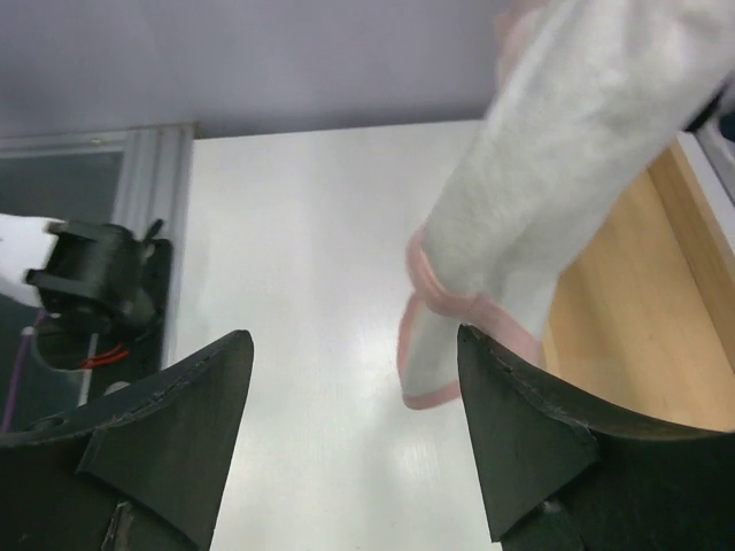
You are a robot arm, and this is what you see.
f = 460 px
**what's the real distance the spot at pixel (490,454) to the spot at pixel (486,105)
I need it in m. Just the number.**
0.628

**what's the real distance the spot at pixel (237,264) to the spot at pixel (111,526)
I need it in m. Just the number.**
0.482

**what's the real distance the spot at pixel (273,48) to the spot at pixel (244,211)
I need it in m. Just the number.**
0.199

